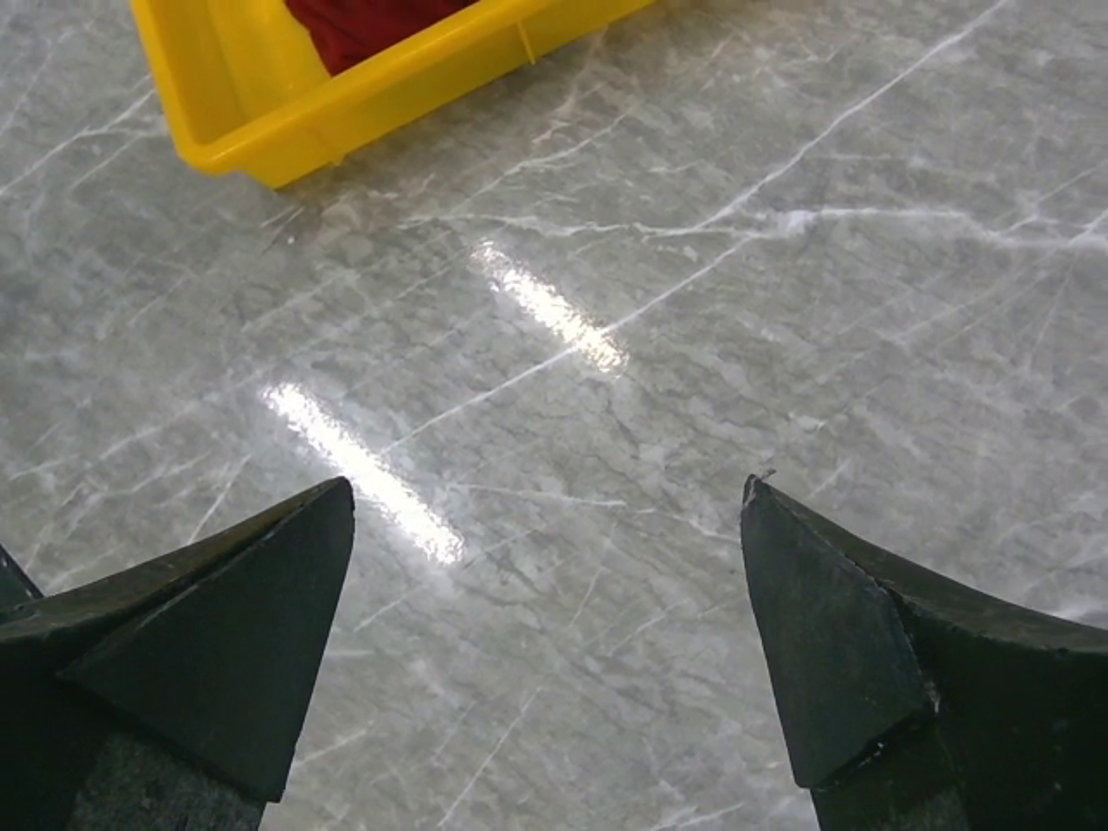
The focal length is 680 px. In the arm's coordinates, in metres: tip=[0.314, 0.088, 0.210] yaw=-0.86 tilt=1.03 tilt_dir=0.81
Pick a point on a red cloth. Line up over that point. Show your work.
Red cloth: pixel (352, 30)
Going straight down, the gripper lands at: (629, 505)
Offset right in the image ~ -0.154 m
Offset up in the image ~ 0.271 m
Image right, in the arm's axes = (cos(yaw), sin(yaw)) = (cos(-0.86), sin(-0.86)) = (0.652, -0.758)
Image up, in the arm's axes = (-sin(yaw), cos(yaw)) = (0.758, 0.652)
Move = offset right * image right + offset up * image up = -0.154 * (0.652, -0.758) + 0.271 * (0.758, 0.652) = (0.105, 0.293) m
Target = tip + move = (0.314, 0.088) + (0.105, 0.293) = (0.419, 0.381) m
Distance to move = sqrt(0.105**2 + 0.293**2) = 0.311 m
Lined up before moving (within 0.02 m)? 0.311 >= 0.02, so no
